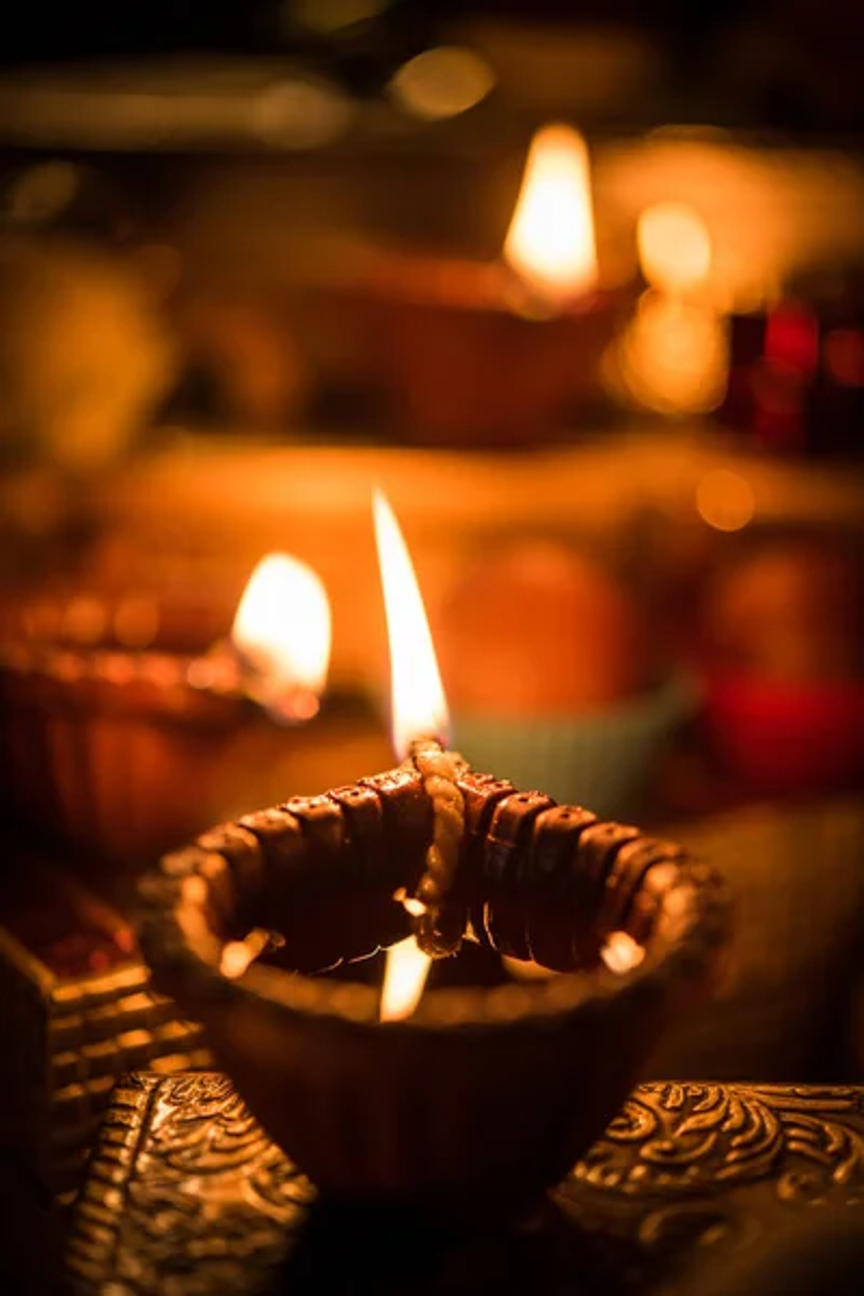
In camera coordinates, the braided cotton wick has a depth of 279 millimetres.
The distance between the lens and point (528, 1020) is 242 millimetres.
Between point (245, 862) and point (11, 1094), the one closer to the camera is point (245, 862).
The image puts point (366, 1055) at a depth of 243 millimetres.
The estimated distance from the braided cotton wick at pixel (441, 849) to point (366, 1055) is 42 millimetres.
